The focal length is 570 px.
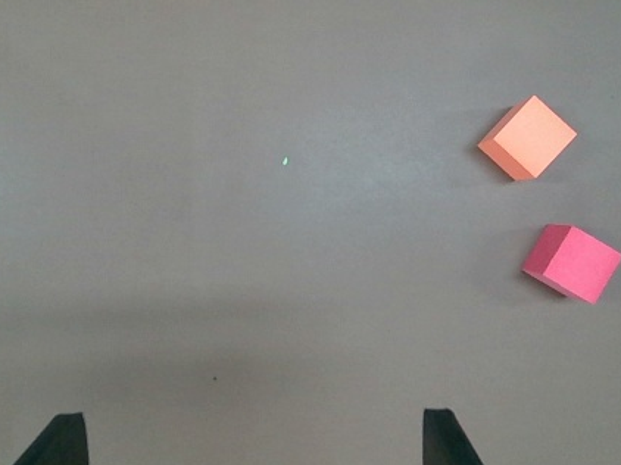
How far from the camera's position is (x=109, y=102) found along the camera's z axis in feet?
2.086

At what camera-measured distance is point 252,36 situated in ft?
2.085

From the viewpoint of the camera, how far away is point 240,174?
641mm

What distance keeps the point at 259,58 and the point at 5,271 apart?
37.9 cm

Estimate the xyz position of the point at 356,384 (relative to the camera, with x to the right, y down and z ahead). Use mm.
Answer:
(52, 172, 650)

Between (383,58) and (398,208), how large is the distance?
170 millimetres

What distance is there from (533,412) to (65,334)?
53.8 centimetres

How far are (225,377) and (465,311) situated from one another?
0.281 meters

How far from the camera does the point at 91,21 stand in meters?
0.632

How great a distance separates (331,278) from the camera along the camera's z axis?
646 millimetres

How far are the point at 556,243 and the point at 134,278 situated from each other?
1.513 feet

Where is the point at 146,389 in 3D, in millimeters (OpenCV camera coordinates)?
(-187, 178, 647)

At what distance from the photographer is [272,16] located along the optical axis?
635 millimetres

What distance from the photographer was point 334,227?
25.36 inches

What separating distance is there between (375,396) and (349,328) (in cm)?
8.2

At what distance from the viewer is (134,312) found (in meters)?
0.644

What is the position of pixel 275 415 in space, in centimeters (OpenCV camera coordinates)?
(-4.0, 20.7, 65.0)

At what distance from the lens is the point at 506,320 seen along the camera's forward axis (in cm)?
65.0
